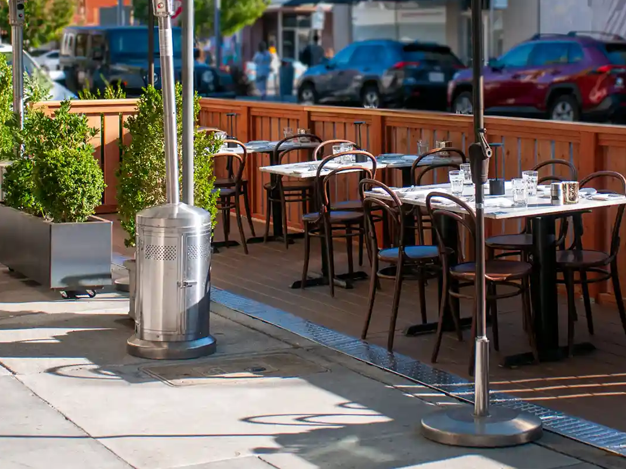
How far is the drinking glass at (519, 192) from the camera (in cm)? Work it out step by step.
Edge pixels: (519, 177), (520, 207)
True span ≈ 17.6 cm
Span in the image = sqrt((520 - 519)^2 + (207 - 177)^2) = 30 px
Focal length ≈ 1200 px
Distance = focal length * true span / span in the image = 1200 * 17.6 / 30 = 704.0 cm
